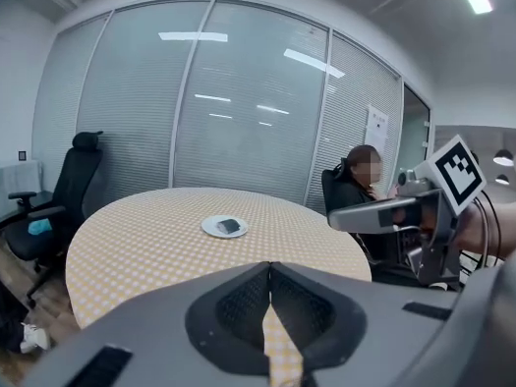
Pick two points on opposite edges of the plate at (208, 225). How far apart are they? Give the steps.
Real size ≈ 14.7 cm
Edges: (201, 226), (248, 226)
Size in the image = 248 − 201 = 47 px
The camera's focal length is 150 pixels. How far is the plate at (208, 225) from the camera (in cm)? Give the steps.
Depth = focal length × real size / size in the image = 150 × 14.7 / 47 = 46.9 cm
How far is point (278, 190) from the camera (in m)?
1.179
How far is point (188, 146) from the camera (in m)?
0.979
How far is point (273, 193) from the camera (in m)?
1.178
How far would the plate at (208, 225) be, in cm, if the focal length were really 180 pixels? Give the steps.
Depth = focal length × real size / size in the image = 180 × 14.7 / 47 = 56.3 cm
